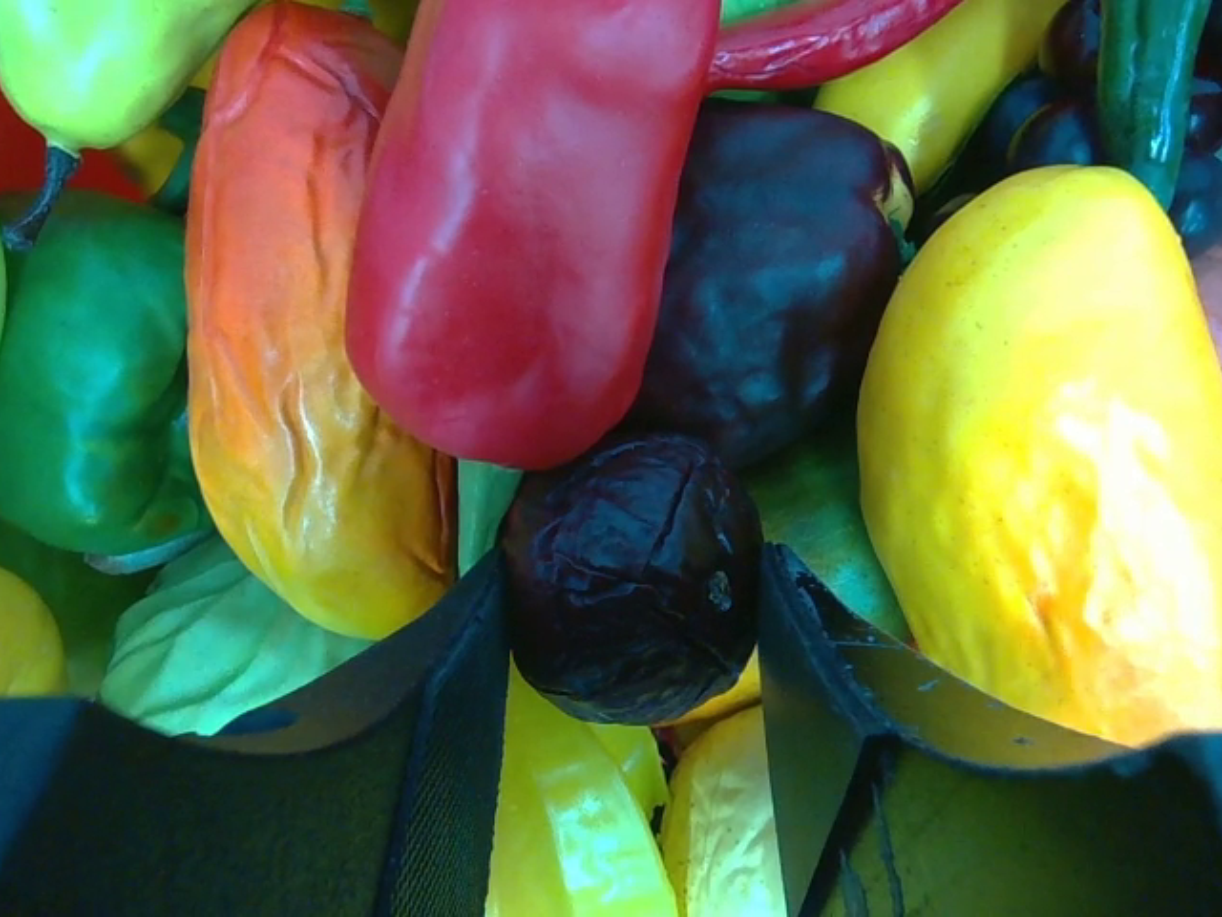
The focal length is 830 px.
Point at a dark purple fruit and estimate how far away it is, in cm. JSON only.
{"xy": [631, 533], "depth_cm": 12.7}
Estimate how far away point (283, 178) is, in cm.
12.9
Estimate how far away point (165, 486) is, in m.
0.165
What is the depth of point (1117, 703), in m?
0.115
